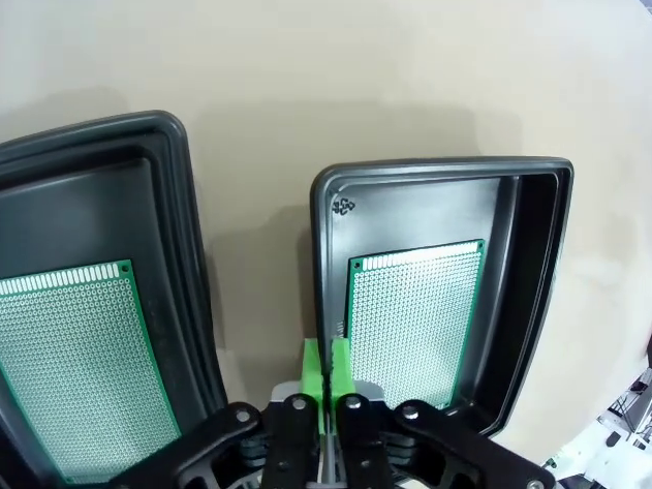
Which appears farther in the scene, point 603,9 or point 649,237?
point 649,237

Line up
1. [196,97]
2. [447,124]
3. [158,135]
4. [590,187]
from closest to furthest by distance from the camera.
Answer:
[158,135] → [196,97] → [447,124] → [590,187]

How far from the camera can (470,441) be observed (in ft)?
0.281

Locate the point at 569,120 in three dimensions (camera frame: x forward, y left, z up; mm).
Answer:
(217, -175, 89)

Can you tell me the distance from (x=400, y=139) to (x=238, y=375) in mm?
134

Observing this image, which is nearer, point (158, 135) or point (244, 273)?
point (158, 135)

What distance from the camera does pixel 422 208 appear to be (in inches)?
5.95

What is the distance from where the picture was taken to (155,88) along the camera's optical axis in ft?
0.395

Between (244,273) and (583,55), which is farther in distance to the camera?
(583,55)

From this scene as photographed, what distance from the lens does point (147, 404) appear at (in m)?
0.148

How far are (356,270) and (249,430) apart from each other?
0.077 meters

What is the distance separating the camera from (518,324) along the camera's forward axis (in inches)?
7.01

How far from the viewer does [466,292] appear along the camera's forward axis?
0.176 meters

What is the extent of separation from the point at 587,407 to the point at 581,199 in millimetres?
338

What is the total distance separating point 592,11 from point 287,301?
32.9 cm

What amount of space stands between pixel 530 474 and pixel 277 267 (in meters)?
0.124

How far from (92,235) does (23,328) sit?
0.056 m

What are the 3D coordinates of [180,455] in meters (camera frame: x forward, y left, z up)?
(0.080, 0.038, -0.054)

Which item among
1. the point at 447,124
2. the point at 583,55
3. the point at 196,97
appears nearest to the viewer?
the point at 196,97

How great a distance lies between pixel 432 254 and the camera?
160 millimetres

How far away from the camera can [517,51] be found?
0.599ft

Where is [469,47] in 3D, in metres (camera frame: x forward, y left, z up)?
(0.169, -0.076, 0.105)

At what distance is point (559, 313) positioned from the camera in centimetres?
26.9
